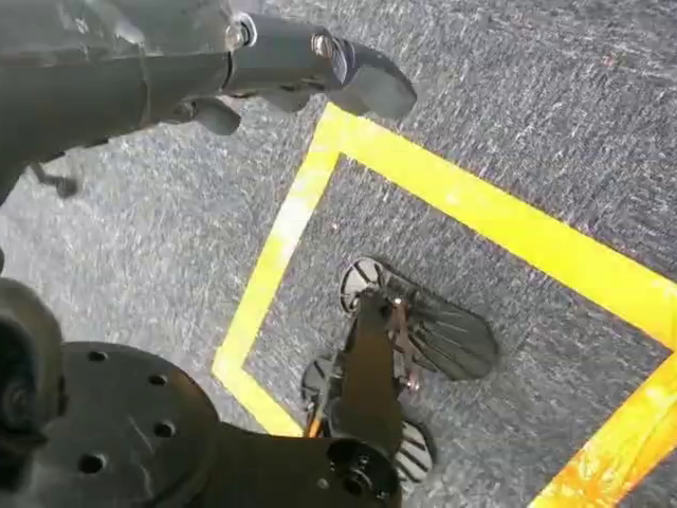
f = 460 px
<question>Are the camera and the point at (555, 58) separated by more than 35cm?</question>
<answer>yes</answer>
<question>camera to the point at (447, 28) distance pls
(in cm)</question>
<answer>59.8</answer>
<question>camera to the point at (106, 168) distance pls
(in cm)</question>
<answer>101.7</answer>
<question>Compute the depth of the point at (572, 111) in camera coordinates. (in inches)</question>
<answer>20.9</answer>
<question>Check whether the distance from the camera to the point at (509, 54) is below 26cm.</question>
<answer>no</answer>
